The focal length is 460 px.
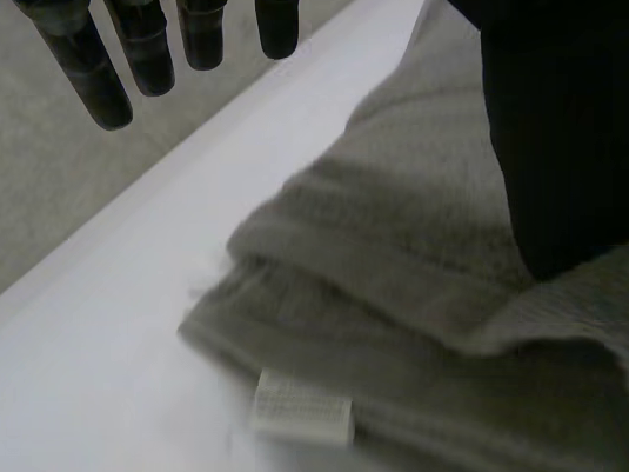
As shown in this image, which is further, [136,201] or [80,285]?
[136,201]

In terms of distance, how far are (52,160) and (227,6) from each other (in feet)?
1.054

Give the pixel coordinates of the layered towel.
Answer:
[410,251]

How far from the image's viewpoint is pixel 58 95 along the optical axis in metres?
0.553

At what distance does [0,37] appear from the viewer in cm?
51.1

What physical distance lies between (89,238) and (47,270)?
63 mm

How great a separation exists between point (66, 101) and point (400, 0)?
0.449 m

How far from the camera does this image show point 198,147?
0.549m

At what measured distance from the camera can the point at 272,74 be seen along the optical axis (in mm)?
660

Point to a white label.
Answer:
(305, 407)

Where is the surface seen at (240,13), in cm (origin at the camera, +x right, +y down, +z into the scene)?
(-10.7, -32.2, 65.8)

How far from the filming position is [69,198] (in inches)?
22.84

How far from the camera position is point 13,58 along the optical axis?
522 mm

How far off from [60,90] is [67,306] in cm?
32.1

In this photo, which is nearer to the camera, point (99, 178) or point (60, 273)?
point (60, 273)

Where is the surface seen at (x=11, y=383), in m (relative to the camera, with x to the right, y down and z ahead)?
(-0.213, 0.104, 0.314)

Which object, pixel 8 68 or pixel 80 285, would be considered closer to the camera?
pixel 80 285

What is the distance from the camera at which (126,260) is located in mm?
380

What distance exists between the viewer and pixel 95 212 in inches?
23.50
